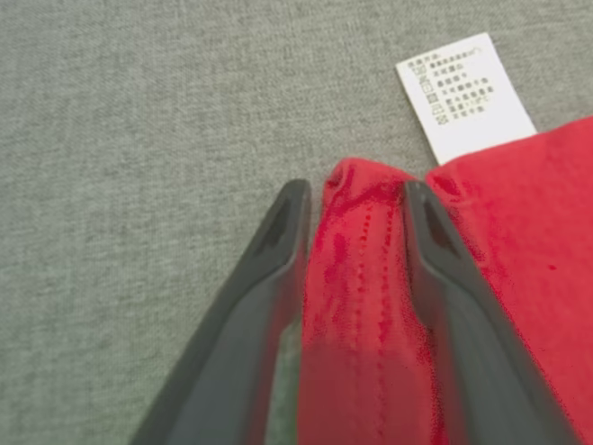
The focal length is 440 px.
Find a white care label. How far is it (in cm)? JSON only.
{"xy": [465, 95], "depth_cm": 11.3}
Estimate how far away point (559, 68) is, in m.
0.117
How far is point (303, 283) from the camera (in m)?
0.085
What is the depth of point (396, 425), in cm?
8.1
